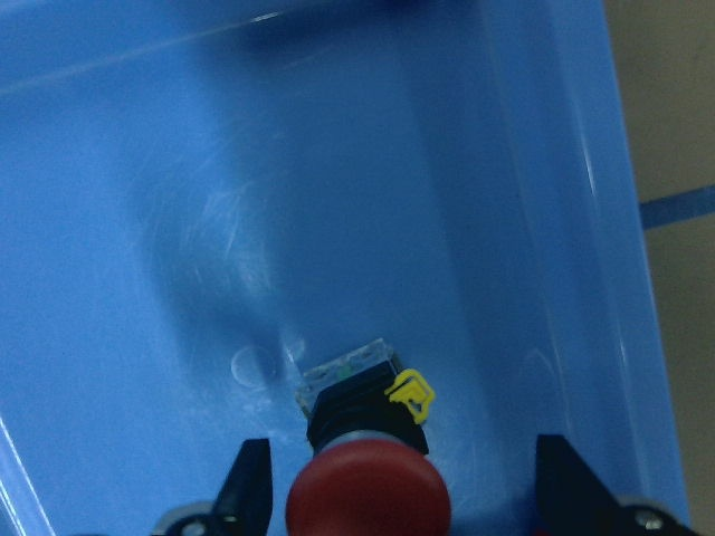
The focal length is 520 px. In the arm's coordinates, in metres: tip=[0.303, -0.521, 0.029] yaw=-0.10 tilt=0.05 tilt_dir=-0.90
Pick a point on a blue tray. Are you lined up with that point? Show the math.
Blue tray: at (251, 190)
Going straight down, the gripper lands at: (391, 413)
Offset right in the image ≈ -0.046 m
Offset up in the image ≈ 0.083 m
Image right, in the arm's axes = (cos(yaw), sin(yaw)) = (cos(-0.10), sin(-0.10)) = (0.995, -0.100)
Image up, in the arm's axes = (-sin(yaw), cos(yaw)) = (0.100, 0.995)
Move = offset right × image right + offset up × image up = -0.046 × (0.995, -0.100) + 0.083 × (0.100, 0.995) = (-0.037, 0.087) m
Goal = tip + move = (0.303, -0.521) + (-0.037, 0.087) = (0.266, -0.434) m
Distance to move = √((-0.037)² + 0.087²) = 0.095 m
Lined up (within 0.02 m)? 0.095 ≥ 0.02, so no
